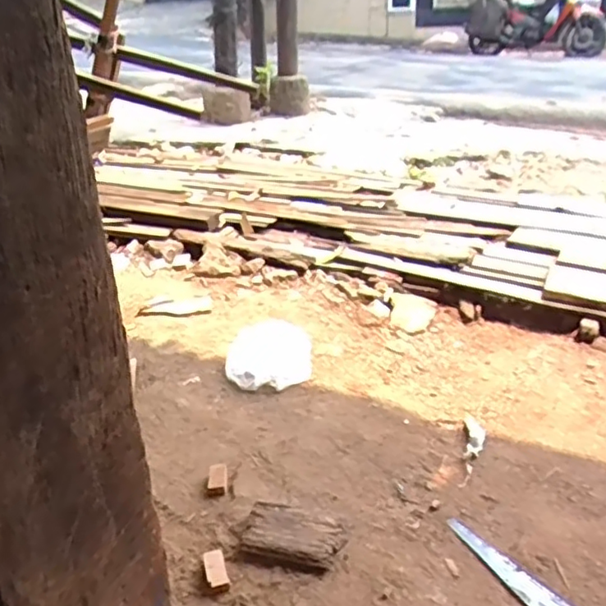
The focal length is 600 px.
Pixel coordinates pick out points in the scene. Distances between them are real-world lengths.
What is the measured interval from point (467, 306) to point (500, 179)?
1.270m

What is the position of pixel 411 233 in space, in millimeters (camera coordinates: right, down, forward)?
(369, -235, 2043)

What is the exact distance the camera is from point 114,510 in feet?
1.197

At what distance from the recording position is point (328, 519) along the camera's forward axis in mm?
1007

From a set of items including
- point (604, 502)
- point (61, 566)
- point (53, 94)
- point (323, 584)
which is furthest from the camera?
point (604, 502)

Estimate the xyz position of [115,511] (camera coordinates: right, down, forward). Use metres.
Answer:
(-0.114, 0.127, 0.365)

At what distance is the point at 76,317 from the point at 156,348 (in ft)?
4.024

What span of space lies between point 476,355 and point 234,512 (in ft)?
2.485

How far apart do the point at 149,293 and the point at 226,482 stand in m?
0.801

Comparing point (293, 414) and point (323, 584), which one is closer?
point (323, 584)

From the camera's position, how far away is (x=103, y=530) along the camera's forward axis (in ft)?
1.174

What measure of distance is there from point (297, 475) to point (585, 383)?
720 millimetres

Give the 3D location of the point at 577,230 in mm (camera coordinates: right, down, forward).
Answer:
(950, -251, 2085)

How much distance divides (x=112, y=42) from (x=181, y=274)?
1.383 metres

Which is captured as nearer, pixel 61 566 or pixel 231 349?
pixel 61 566

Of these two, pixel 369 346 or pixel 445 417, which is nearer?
pixel 445 417

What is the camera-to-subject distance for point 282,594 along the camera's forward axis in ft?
3.017

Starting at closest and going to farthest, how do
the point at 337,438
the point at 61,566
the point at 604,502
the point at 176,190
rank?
the point at 61,566 < the point at 604,502 < the point at 337,438 < the point at 176,190

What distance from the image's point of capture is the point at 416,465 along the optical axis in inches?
45.01

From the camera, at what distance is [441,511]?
3.417ft

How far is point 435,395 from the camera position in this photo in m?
1.354

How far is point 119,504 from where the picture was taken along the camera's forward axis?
36.7 cm

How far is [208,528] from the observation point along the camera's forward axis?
40.70 inches
